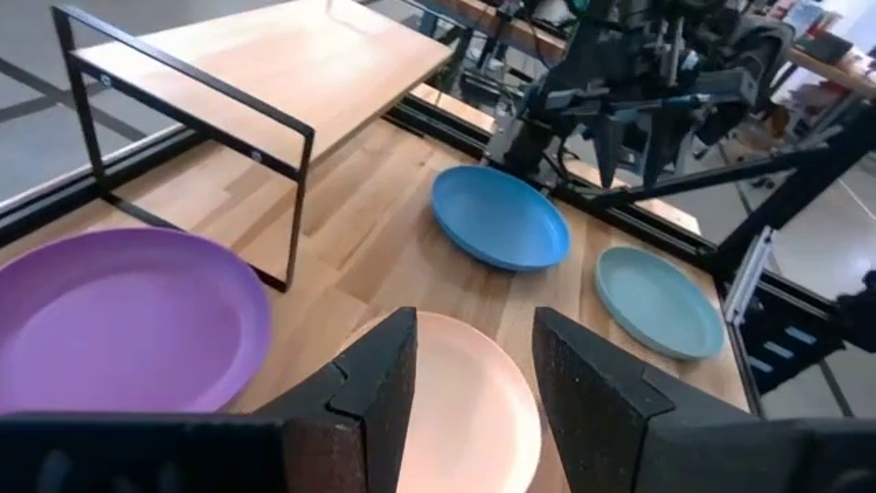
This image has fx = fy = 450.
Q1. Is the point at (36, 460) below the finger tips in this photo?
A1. Yes.

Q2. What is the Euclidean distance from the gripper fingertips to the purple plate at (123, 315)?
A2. About 14.0 inches from the purple plate at (123, 315).

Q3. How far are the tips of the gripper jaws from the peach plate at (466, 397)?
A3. The gap is 12.4 inches.

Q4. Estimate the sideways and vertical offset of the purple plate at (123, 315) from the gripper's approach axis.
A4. Move 10.3 inches left and 4.4 inches down.

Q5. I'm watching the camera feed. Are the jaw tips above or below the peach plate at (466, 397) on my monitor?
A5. The jaw tips appear above the peach plate at (466, 397) in the picture.

